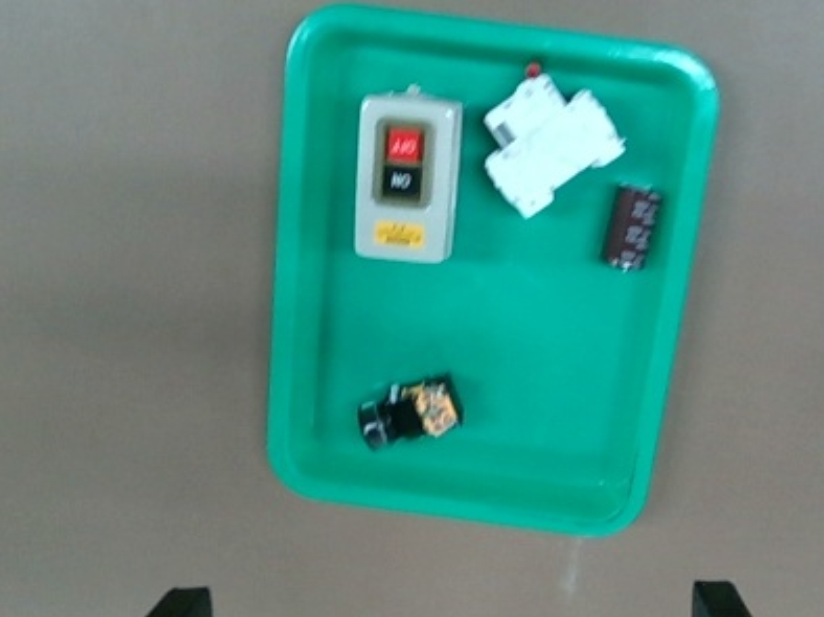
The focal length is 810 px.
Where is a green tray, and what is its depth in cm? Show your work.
Location: (461, 494)
Endpoints: (443, 515), (511, 24)
Apparent size = √((511 − 443)² + (515 − 24)²) = 496 px
Actual size ≈ 33.5 cm
Distance from the camera = focal length × actual size ÷ apparent size = 810 × 33.5 ÷ 496 = 54.7 cm
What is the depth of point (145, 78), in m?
0.525
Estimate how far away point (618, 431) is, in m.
0.572
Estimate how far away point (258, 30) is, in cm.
51.3
